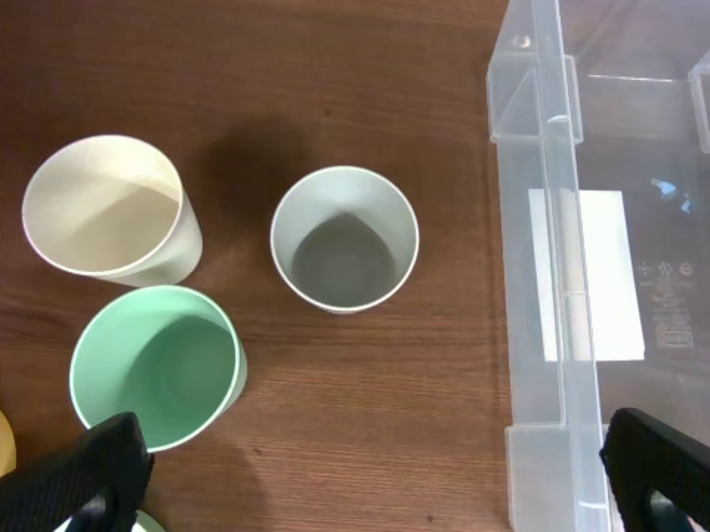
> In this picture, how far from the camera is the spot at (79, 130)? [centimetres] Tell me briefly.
Along the camera's viewing axis, the spot at (79, 130) is 35.2 cm out.
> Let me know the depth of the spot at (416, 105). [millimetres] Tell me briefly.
The estimated depth of the spot at (416, 105) from the camera is 365 mm.
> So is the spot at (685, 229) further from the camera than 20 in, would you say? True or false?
false
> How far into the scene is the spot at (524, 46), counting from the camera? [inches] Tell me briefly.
From where the picture was taken, the spot at (524, 46) is about 10.6 in away.
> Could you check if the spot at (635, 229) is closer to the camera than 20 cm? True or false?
false
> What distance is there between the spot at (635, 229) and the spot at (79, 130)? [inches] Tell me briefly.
Straight-line distance, the spot at (635, 229) to the spot at (79, 130): 16.2 in.
